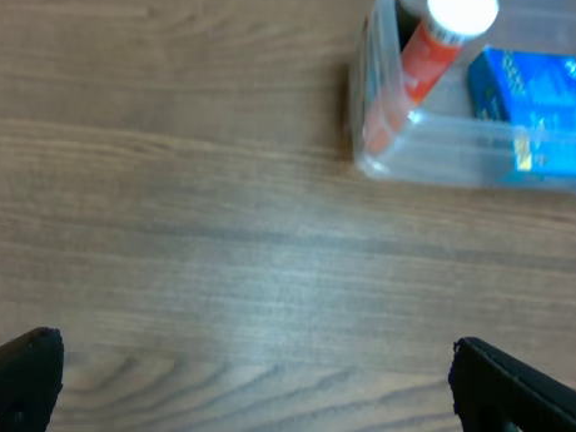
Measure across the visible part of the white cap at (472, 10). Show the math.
Real size ~ 3.4 cm
Opposite edges: (428, 10), (497, 10)
Apparent size = 497 - 428 = 69 px
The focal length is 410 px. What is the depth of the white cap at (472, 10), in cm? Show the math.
Distance = focal length * real size / apparent size = 410 * 3.4 / 69 = 20.2 cm
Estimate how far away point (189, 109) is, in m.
0.322
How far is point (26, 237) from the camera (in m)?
0.275
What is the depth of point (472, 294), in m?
0.297
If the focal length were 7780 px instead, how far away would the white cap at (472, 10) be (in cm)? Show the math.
Distance = focal length * real size / apparent size = 7780 * 3.4 / 69 = 383.4 cm
